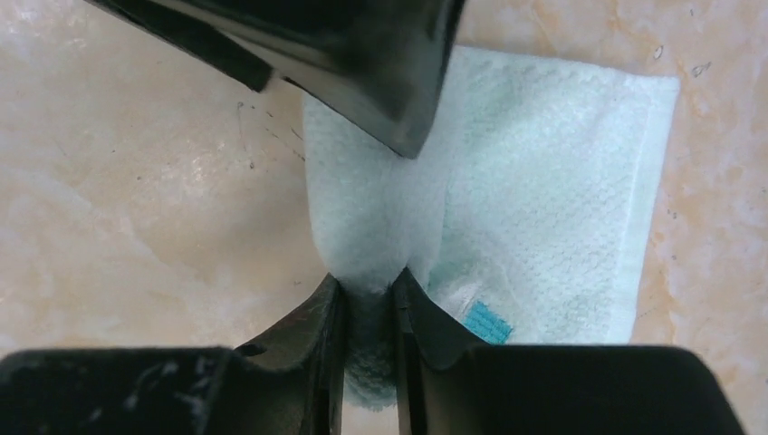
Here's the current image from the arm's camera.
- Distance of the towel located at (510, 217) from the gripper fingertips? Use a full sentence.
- From the end effector fingertips to the towel located at (510, 217) it is 0.060 meters.
